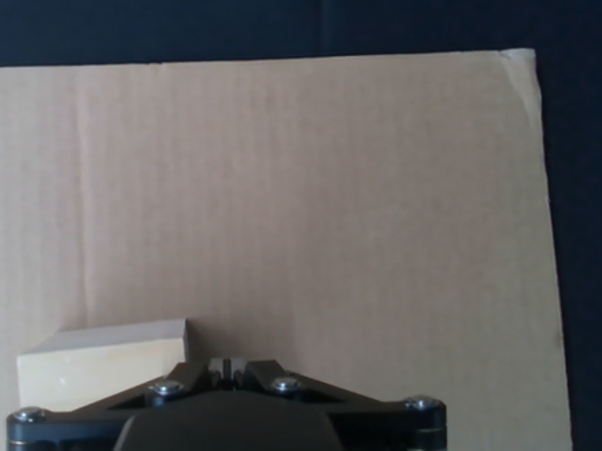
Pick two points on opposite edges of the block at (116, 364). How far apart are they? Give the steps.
Actual size ≈ 6.1 cm
Edges: (18, 376), (187, 357)
Size in the image = √((187 - 18)² + (376 - 357)²) = 170 px
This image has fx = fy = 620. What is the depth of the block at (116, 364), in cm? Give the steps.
Depth = focal length × actual size / size in the image = 620 × 6.1 / 170 = 22.2 cm
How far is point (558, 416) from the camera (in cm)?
29.7
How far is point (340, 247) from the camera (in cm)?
29.6
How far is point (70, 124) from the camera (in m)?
0.293
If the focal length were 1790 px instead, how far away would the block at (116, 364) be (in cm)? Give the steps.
Depth = focal length × actual size / size in the image = 1790 × 6.1 / 170 = 64.2 cm
